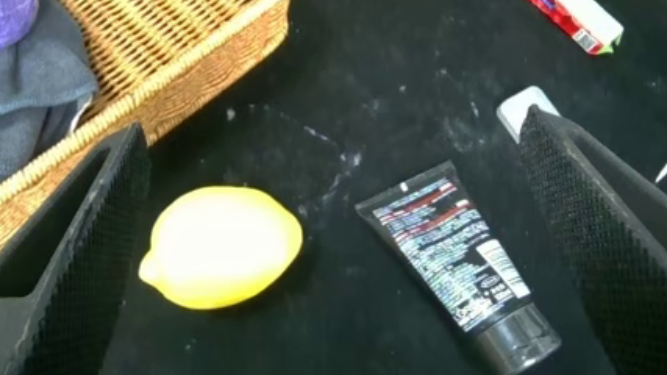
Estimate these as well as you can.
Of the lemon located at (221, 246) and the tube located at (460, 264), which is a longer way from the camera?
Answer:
tube
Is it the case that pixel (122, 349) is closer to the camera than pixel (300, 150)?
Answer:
Yep
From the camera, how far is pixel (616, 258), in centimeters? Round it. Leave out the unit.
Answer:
10
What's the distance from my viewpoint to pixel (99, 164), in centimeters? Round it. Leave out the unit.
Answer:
10
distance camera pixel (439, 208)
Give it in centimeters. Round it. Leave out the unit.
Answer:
33
